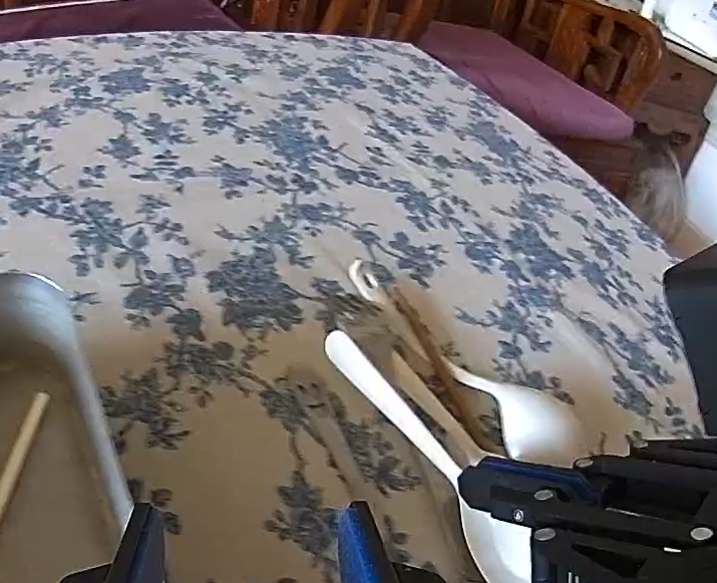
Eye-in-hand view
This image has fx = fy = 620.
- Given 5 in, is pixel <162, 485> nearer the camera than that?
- no
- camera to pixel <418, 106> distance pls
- Roughly 24.9 in.
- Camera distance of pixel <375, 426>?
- Its depth is about 11.2 in.
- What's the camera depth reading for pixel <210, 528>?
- Depth: 8.8 in.
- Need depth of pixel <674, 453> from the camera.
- Its depth is about 8.5 in.
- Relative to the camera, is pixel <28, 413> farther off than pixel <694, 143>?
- no
